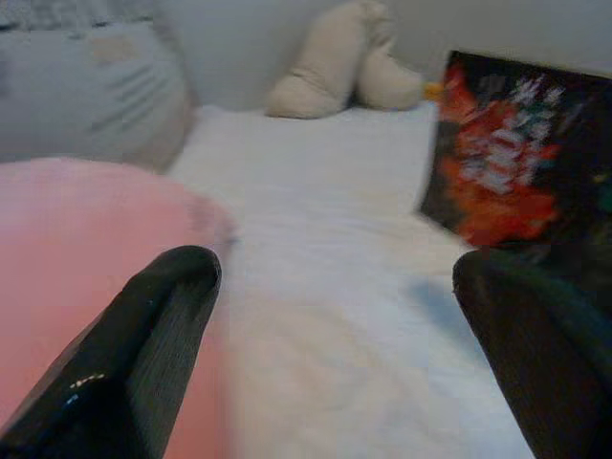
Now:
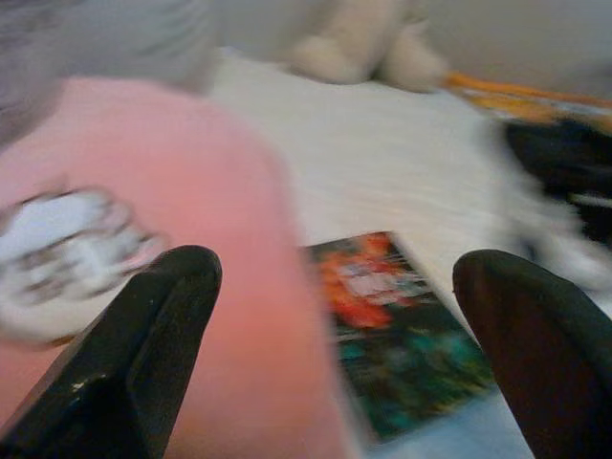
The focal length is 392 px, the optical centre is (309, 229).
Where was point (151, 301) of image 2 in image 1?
on the gripper
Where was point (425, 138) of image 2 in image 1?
[401, 153]
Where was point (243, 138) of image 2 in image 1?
[148, 195]
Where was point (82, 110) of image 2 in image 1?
out of view
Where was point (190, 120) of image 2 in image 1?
[85, 189]
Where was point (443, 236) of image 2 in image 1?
[410, 254]
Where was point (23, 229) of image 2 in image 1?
out of view
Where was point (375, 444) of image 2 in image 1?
out of view
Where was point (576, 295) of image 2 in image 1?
on the gripper
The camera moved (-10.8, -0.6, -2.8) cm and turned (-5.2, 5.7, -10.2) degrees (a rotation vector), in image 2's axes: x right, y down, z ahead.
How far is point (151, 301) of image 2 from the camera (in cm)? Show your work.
Same point in image 1: it moves with the camera, so can't triangulate
Depth ≈ 6.8 cm
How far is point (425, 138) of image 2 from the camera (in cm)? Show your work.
Same point in image 1: (401, 153)
Lens distortion: small
With the camera's turn undone = (401, 153) rotated by (5.2, -5.7, 10.2) degrees = (377, 132)
Shift in x = 377 - 425 = -48 px
Pixels from centre = 377 - 309 = 68 px
Depth = (focal length * move right - pixels from centre * move ahead) / shift = (392 * (-10.8) - 68 * (-2.8)) / (-48) = (-4233.6 - (-190.4)) / (-48) = -4043.2 / (-48) = 84.2 cm
